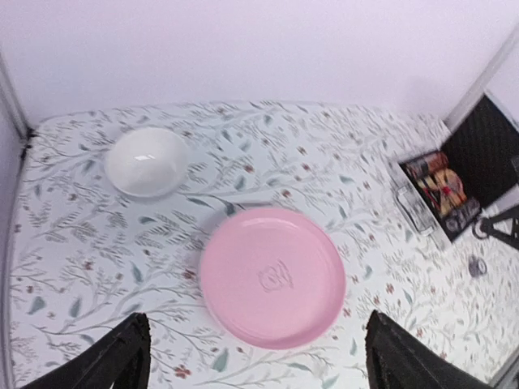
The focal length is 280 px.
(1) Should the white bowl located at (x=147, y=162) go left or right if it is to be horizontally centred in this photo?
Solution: right
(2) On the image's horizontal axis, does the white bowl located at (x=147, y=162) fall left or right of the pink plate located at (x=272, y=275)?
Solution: left
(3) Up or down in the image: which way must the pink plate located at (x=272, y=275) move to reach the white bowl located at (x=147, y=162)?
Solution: up
